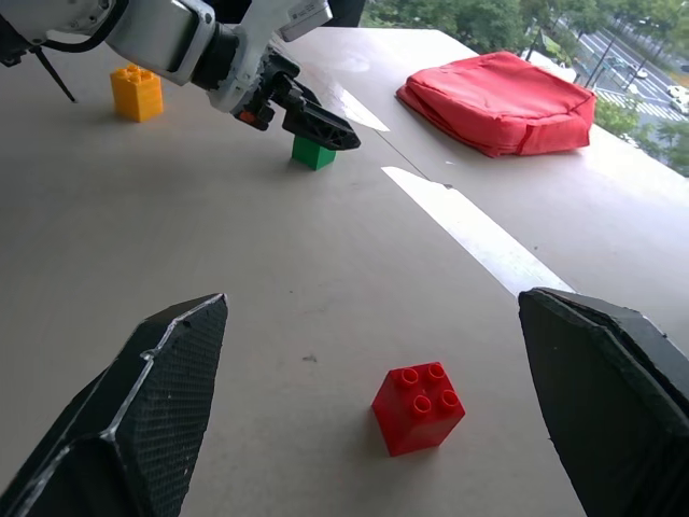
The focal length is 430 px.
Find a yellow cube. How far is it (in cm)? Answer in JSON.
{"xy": [137, 92], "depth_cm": 38.8}
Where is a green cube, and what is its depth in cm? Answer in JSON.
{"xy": [314, 151], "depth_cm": 39.4}
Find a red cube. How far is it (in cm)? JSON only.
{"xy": [421, 407], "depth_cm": 20.1}
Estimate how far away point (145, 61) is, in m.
0.30
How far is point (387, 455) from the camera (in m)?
0.22
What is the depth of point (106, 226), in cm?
29.9
